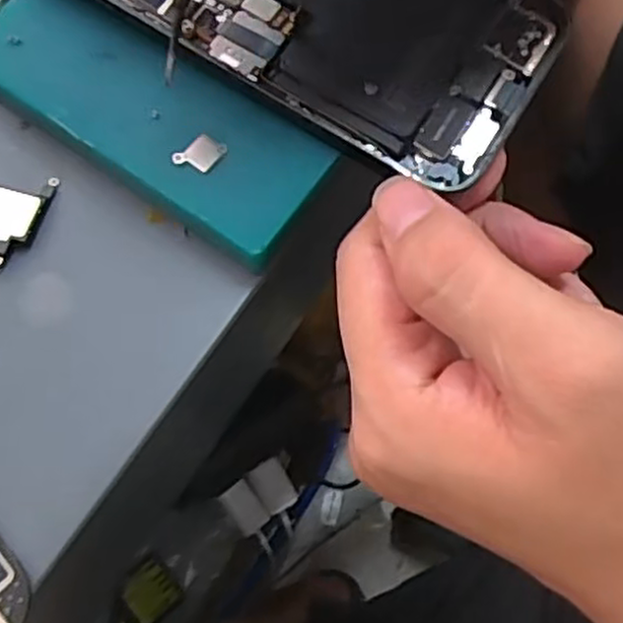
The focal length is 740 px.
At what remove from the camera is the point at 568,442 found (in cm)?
15.4

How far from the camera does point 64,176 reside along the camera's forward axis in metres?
0.21

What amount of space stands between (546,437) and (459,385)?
0.92 inches

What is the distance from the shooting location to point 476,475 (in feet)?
0.54

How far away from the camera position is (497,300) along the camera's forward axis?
155mm

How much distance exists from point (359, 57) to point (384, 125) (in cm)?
2.3

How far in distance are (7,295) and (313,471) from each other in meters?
0.51

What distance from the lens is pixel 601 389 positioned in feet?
0.49

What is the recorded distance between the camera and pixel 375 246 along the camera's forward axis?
191mm

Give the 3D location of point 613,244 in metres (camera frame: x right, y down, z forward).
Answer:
(0.206, -0.046, 0.498)

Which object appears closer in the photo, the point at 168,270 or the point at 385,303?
the point at 385,303

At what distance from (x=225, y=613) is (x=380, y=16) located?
550 millimetres

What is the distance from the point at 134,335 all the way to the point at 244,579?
48.4 cm

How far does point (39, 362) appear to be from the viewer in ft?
0.65

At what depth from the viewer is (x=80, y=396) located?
0.642 feet

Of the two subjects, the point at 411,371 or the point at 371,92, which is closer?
the point at 411,371

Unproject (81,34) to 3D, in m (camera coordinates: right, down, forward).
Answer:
(-0.066, -0.080, 0.208)

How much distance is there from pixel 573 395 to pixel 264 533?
0.53 meters

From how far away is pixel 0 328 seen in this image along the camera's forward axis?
7.80 inches

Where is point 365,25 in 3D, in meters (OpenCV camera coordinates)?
(0.015, -0.083, 0.208)
